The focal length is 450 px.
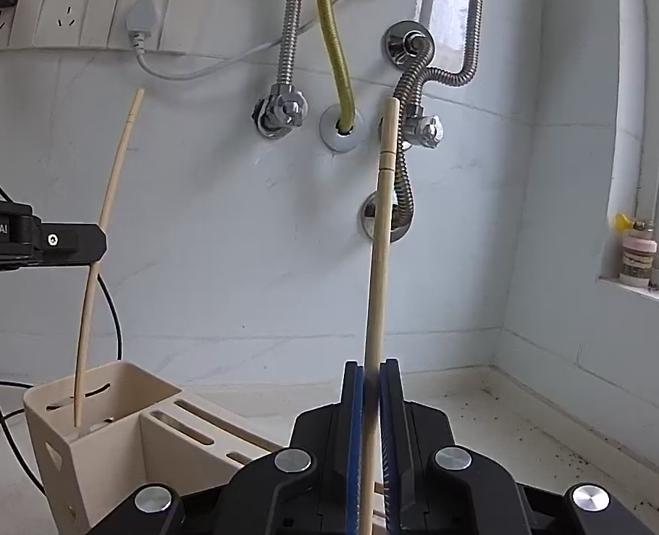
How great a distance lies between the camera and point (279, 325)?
0.508 meters

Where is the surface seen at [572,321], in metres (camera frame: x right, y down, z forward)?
(0.305, 0.068, 0.498)

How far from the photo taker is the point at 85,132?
388 mm

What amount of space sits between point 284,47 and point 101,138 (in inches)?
8.17

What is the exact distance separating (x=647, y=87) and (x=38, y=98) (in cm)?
71.4

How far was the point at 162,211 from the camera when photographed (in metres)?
0.436

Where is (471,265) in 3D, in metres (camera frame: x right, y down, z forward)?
(0.190, -0.003, 0.578)

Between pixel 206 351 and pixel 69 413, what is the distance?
27.8 centimetres

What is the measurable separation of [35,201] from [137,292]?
15.0cm

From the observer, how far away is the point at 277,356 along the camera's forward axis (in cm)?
51.7

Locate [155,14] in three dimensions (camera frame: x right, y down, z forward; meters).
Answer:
(-0.175, -0.245, 0.359)

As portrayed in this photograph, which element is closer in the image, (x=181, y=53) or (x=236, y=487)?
(x=236, y=487)

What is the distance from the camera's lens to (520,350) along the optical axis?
0.583 m

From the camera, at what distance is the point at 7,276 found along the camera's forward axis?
0.391 m

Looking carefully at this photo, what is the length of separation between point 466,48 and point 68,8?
43.6 centimetres

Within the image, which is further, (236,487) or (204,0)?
(204,0)

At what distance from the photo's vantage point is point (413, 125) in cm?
42.8

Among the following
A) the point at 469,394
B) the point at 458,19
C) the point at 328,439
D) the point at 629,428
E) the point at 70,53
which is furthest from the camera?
the point at 469,394

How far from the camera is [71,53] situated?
14.20 inches

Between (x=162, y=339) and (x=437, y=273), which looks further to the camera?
(x=437, y=273)

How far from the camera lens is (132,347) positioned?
1.497 feet

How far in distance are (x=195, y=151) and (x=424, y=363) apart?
40.0 cm

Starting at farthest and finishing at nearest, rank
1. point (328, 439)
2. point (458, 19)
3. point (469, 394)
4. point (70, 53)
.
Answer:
1. point (469, 394)
2. point (458, 19)
3. point (70, 53)
4. point (328, 439)
